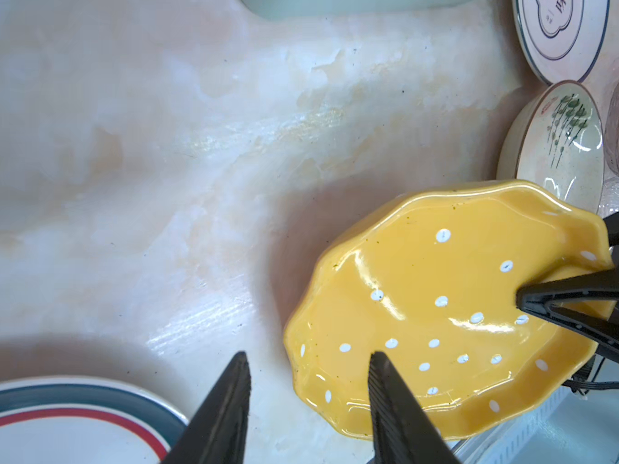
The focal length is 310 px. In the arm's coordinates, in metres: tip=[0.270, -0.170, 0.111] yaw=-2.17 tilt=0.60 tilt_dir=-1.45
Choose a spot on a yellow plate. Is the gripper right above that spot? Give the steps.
Yellow plate: at (415, 281)
Spot straight below the gripper: (229, 269)
Gap right in the picture ≈ 0.093 m
Gap up in the picture ≈ -0.005 m
Picture right, in the arm's axes = (cos(yaw), sin(yaw)) = (cos(-2.17), sin(-2.17)) = (-0.564, -0.826)
Picture up, in the arm's axes = (-sin(yaw), cos(yaw)) = (0.826, -0.564)
Move = gap right · picture right + gap up · picture up = 0.093 · (-0.564, -0.826) + (-0.005) · (0.826, -0.564) = (-0.057, -0.074) m
New position = tip + move = (0.270, -0.170) + (-0.057, -0.074) = (0.213, -0.244) m
Length of the move = √((-0.057)² + (-0.074)²) = 0.093 m
Lined up (within 0.02 m)? 0.093 ≥ 0.02, so no
